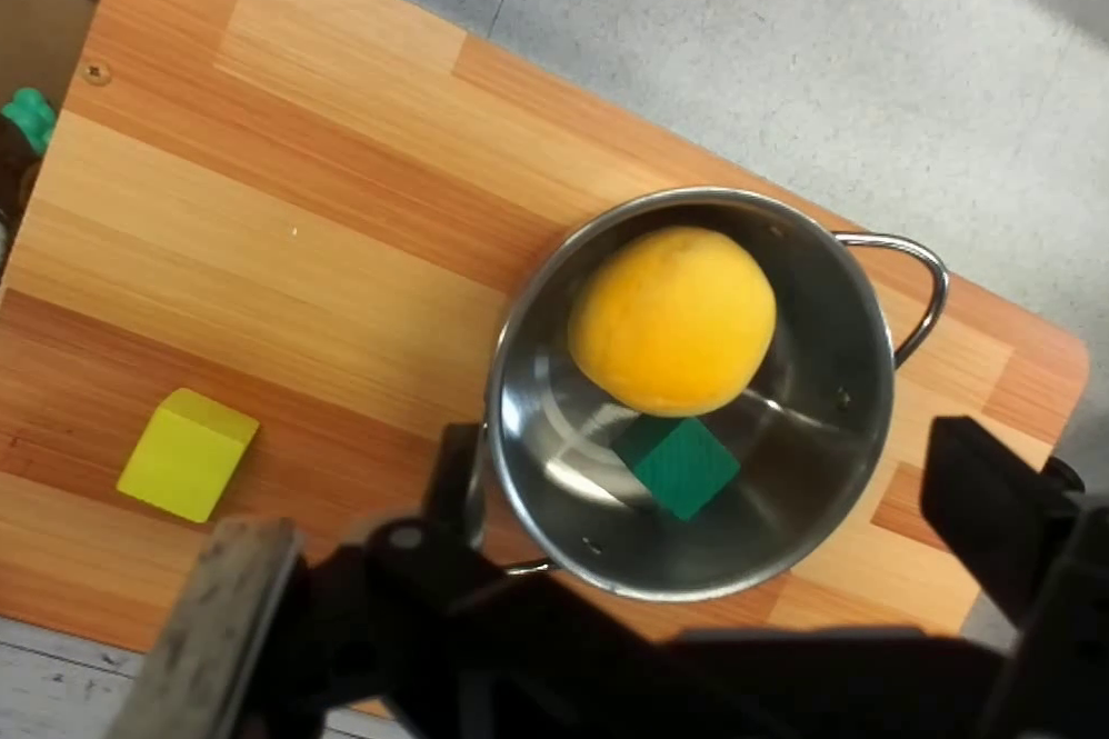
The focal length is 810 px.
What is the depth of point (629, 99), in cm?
84.7
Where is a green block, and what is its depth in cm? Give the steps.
Location: (688, 470)
Opposite edges: (637, 420), (713, 499)
Span in the image = sqrt((713 - 637)^2 + (499 - 420)^2) = 110 px
True span: about 3.9 cm
Depth = focal length * true span / span in the image = 810 * 3.9 / 110 = 28.7 cm
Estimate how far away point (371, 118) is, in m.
0.277
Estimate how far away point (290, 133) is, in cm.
27.3
